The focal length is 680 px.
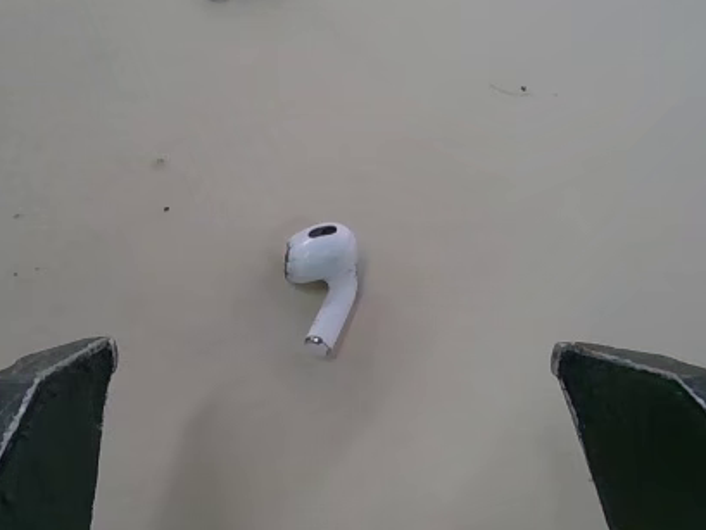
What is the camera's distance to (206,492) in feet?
0.38

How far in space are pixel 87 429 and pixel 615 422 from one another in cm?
7.0

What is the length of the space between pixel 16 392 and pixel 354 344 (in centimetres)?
7.7

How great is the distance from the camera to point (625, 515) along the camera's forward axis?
3.48 inches

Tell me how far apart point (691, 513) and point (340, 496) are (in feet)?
0.20

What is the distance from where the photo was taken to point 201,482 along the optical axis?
0.384 feet

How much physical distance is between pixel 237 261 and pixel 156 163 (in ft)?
0.11

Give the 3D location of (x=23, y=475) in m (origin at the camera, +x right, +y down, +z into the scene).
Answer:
(-0.033, 0.021, 0.065)

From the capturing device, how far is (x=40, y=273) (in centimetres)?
13.4

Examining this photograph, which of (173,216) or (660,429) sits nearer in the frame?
(660,429)

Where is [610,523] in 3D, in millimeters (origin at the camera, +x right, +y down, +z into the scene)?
(35, 35, 93)

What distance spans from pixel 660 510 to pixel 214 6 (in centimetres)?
16.6

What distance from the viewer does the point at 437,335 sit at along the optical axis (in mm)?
142

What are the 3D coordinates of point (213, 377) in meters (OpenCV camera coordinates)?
(-0.027, 0.022, 0.129)

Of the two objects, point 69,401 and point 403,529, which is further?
point 403,529

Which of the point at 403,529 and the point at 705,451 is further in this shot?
the point at 403,529

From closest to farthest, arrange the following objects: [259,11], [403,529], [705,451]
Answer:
[705,451]
[403,529]
[259,11]

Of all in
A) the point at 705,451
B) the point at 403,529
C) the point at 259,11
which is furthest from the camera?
the point at 259,11

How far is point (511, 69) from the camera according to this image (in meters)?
0.20

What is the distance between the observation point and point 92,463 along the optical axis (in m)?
0.09

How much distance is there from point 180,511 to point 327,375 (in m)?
0.04

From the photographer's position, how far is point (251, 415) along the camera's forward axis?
126mm

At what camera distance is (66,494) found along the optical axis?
0.250ft
